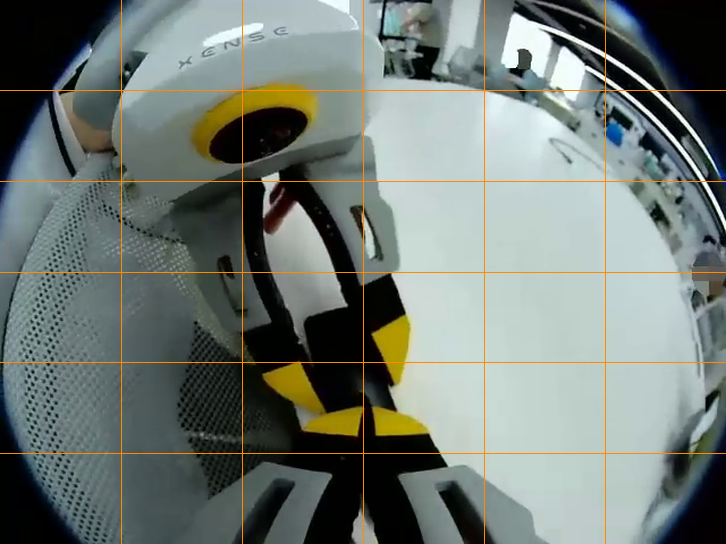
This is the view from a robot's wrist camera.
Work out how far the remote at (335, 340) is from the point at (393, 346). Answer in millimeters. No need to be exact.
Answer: 38 millimetres
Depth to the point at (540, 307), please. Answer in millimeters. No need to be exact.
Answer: 168 millimetres
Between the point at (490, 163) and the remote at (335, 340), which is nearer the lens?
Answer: The remote at (335, 340)
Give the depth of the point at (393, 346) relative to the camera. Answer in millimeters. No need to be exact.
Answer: 118 millimetres
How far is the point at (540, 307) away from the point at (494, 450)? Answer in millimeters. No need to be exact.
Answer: 125 millimetres
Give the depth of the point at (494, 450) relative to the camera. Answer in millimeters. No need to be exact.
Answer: 119 millimetres
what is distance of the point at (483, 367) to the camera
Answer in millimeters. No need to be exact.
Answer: 147 millimetres
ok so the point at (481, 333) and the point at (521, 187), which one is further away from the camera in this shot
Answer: The point at (521, 187)
